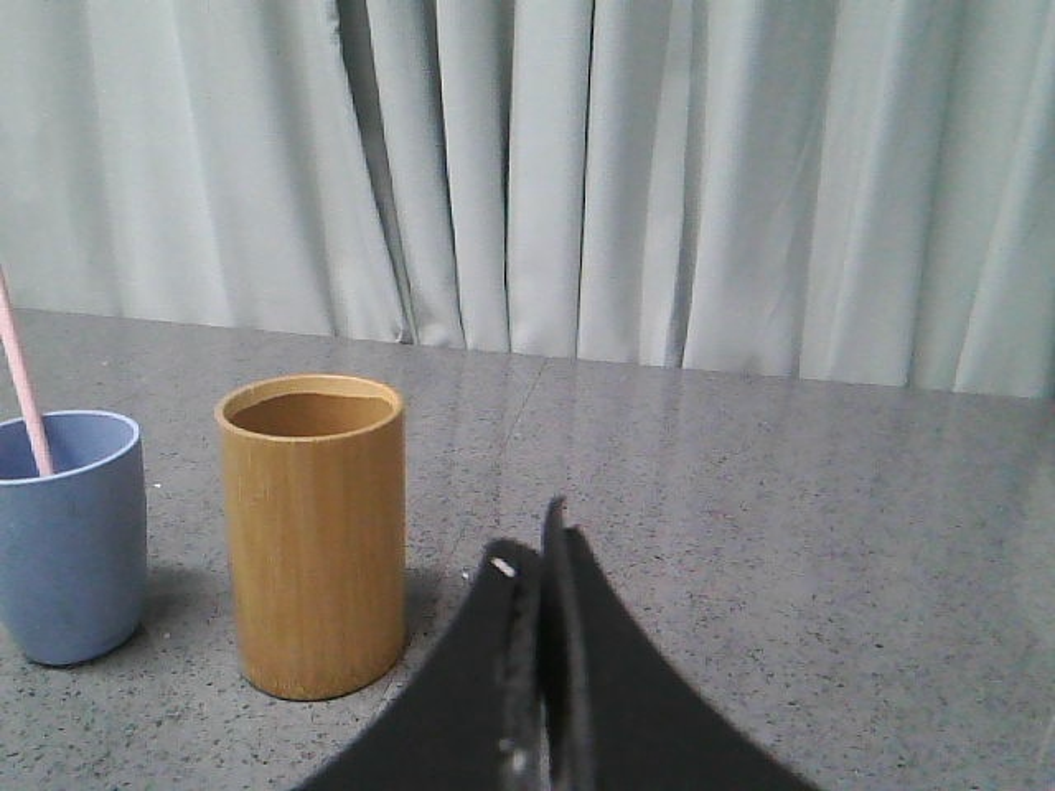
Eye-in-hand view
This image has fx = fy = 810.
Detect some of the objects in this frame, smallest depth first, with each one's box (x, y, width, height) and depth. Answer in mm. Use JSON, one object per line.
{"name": "orange cup", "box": [214, 374, 192, 326], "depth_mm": 335}
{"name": "blue cup", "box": [0, 410, 147, 256], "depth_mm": 362}
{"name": "white curtain", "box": [0, 0, 1055, 396], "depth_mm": 749}

